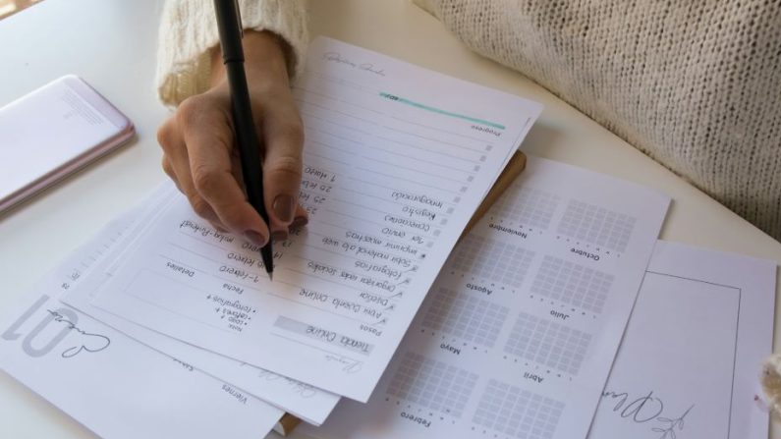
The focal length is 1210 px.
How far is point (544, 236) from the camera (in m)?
0.559
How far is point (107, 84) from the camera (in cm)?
62.8
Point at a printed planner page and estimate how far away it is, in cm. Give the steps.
Pixel: (350, 238)
Edge pixels: (193, 344), (499, 92)
Apparent span = √((499 − 193)² + (344 − 92)²) = 396 px
Actual span ≈ 18.1 cm
Distance from the camera = focal length × actual span / apparent span = 1210 × 18.1 / 396 = 55.3 cm
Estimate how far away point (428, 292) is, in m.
0.539
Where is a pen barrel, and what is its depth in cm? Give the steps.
Pixel: (248, 149)
Edge pixels: (232, 61), (269, 273)
Apparent span = √((269 − 232)² + (273 − 61)²) = 215 px
Actual span ≈ 9.7 cm
Distance from the camera = focal length × actual span / apparent span = 1210 × 9.7 / 215 = 54.6 cm
